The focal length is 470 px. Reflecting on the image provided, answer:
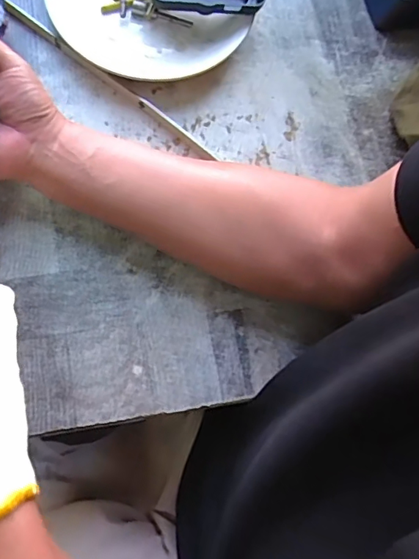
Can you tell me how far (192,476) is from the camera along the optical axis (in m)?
0.507

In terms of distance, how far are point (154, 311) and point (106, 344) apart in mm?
48

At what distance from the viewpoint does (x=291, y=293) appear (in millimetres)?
383

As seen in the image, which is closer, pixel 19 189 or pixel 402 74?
pixel 19 189

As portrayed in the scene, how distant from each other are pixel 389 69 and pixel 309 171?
15.0 centimetres

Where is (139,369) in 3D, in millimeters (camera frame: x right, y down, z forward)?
(-61, 71, 398)

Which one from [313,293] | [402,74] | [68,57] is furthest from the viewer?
[402,74]

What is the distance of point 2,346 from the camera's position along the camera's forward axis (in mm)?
291

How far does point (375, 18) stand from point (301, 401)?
1.326ft

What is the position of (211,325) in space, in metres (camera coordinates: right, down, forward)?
(-0.004, 0.037, 0.417)

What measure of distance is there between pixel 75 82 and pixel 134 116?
0.220ft

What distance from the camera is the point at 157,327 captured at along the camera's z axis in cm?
40.5

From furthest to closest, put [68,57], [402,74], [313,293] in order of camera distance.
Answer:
[402,74] → [68,57] → [313,293]

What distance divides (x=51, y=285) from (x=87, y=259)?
0.124ft

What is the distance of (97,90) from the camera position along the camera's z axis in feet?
1.390

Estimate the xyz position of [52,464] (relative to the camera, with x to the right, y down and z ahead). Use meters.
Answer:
(-0.176, 0.199, 0.529)

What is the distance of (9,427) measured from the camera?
0.265m

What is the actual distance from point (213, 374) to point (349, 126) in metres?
0.269

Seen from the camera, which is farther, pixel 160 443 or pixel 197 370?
pixel 160 443

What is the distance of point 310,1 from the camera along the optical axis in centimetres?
49.4

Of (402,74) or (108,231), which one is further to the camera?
(402,74)

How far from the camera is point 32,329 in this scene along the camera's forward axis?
0.380m

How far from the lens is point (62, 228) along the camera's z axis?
39.7 centimetres
